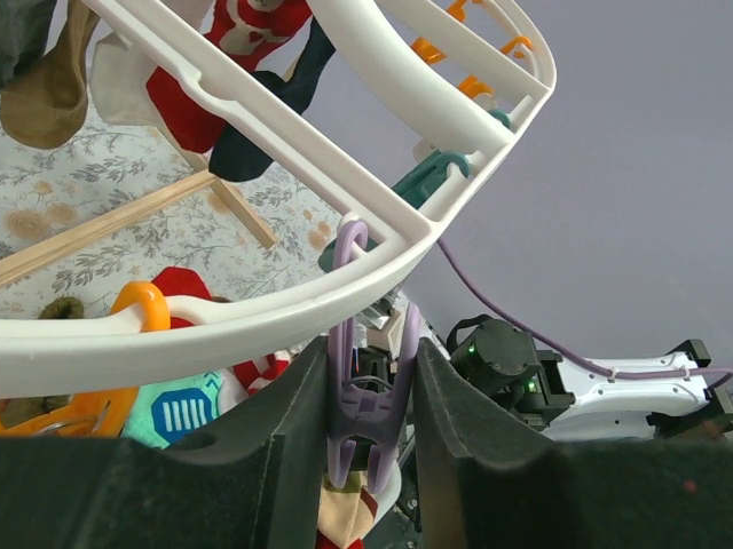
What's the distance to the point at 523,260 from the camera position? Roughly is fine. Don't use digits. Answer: thirty-five inches
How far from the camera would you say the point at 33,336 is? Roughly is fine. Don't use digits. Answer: three inches
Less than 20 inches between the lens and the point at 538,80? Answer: yep
